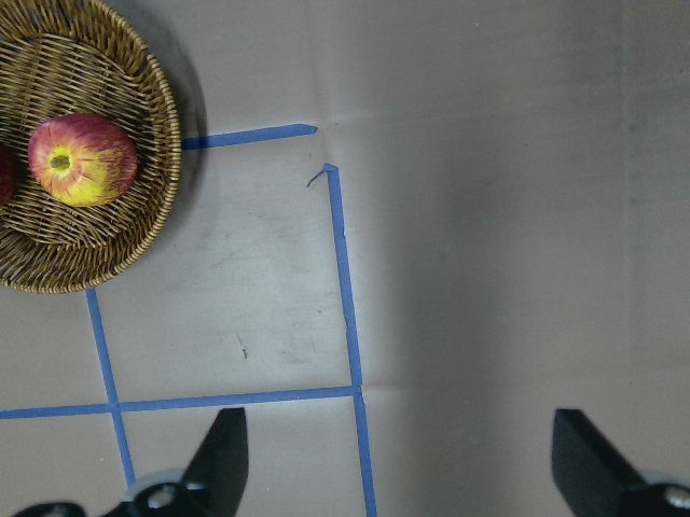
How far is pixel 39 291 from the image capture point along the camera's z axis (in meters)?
0.420

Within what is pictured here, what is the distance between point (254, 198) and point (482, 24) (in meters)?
0.232

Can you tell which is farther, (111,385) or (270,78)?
(111,385)

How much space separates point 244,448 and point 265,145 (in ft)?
1.074

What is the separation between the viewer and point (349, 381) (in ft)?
1.528

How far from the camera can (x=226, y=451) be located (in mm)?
119

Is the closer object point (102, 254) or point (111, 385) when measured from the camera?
point (102, 254)

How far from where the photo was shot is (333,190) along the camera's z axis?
1.409ft

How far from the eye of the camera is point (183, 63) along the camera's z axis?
0.416 metres

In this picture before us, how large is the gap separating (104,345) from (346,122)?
307 mm

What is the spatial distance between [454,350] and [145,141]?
1.062ft

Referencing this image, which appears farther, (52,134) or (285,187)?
(285,187)

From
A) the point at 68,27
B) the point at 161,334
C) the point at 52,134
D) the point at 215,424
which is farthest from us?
the point at 161,334

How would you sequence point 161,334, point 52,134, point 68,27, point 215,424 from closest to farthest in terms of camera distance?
1. point 215,424
2. point 52,134
3. point 68,27
4. point 161,334

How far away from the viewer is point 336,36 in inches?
15.87

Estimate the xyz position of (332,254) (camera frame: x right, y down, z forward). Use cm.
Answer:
(-1.9, -0.3, 44.1)

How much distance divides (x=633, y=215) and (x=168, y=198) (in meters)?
0.378

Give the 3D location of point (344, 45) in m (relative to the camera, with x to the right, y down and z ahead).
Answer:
(-0.008, -0.170, 0.404)

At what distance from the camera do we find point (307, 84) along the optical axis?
1.353ft

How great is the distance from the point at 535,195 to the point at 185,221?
300 mm

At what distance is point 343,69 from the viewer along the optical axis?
408mm

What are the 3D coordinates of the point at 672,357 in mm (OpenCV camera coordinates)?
(279, 87, 440)

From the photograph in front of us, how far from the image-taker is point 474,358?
0.452 m
